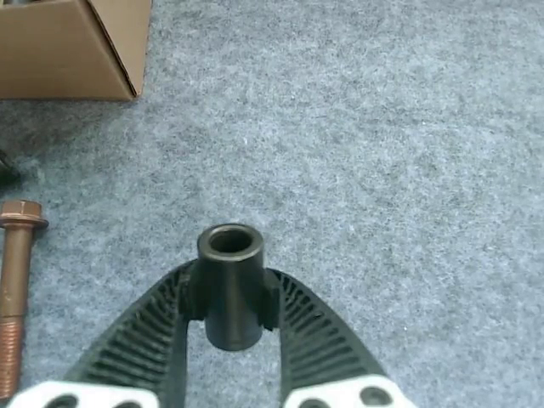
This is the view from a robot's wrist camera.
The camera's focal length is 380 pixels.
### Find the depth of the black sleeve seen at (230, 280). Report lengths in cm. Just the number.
10.4

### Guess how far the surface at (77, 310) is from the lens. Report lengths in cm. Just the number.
15.4

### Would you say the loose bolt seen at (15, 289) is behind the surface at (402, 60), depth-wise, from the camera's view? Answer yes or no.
No.

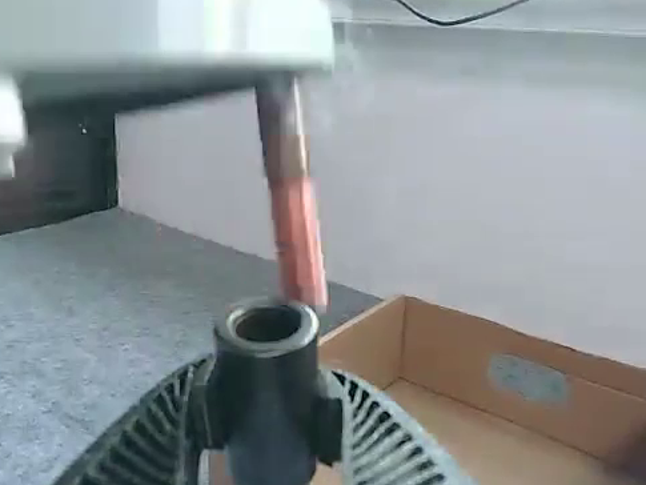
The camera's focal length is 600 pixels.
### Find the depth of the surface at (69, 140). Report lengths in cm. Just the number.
71.4

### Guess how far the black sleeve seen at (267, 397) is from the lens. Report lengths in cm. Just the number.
10.5

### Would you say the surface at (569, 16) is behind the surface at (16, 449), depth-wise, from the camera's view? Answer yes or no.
Yes.

